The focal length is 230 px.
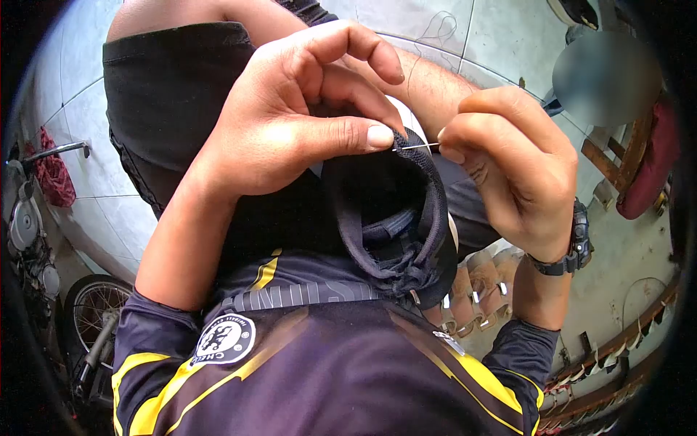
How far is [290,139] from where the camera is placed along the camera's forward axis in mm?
99

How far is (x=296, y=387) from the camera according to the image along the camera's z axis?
108 mm

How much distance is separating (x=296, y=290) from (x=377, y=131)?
16.3 centimetres

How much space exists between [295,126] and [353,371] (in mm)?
154

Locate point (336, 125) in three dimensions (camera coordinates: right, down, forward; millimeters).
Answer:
(-6, -46, 115)

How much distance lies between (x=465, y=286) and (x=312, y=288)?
589mm

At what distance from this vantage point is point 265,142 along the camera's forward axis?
3.91 inches

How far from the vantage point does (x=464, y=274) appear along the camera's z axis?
0.635 meters

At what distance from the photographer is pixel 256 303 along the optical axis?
0.197 m

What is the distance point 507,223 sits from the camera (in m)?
0.116

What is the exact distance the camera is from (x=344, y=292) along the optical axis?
0.218 meters

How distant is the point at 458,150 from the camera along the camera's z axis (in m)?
0.122

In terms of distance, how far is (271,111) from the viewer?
98 mm

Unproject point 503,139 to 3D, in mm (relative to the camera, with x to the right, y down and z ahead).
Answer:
(75, -35, 84)

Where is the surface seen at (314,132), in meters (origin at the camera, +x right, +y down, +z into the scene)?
(-0.016, -0.040, 0.108)
